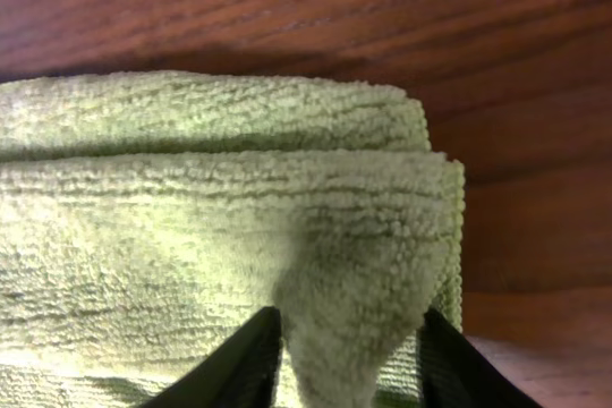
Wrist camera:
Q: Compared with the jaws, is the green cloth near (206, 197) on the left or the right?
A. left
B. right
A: A
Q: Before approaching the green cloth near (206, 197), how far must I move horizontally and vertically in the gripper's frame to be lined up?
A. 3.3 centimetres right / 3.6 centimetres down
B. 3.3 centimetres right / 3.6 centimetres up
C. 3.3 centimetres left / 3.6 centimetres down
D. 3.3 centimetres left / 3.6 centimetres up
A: D
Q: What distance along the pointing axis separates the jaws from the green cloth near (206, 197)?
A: 0.7 centimetres
